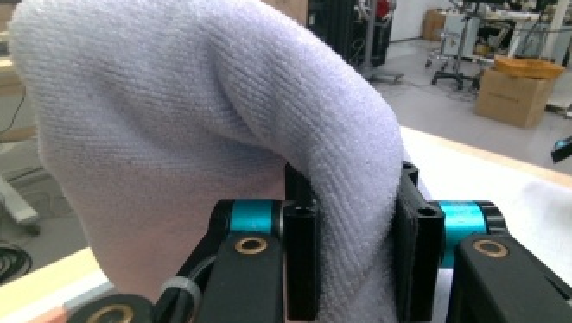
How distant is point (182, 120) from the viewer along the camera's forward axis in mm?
91

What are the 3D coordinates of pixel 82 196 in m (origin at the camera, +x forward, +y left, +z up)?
(0.103, 0.054, -0.009)

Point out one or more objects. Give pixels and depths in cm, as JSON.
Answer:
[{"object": "towel", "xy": [204, 118], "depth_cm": 8.9}]

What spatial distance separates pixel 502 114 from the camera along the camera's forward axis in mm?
2746

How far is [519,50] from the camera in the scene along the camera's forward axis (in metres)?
3.37

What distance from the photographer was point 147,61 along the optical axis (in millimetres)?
88

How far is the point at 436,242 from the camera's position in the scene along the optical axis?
0.07 metres

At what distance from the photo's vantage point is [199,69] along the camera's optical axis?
0.284 feet

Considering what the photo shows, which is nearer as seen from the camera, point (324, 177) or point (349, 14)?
point (324, 177)

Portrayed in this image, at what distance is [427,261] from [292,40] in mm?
54

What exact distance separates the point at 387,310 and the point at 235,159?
51mm

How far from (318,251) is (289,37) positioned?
4.6cm

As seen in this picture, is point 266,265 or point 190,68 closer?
point 266,265

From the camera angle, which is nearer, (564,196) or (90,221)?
(90,221)

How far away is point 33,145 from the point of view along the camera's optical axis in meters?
2.17

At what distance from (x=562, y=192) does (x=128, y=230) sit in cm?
69.7

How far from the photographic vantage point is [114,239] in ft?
0.39

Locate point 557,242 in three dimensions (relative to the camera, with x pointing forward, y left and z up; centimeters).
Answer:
(46.8, -35.9, -10.7)
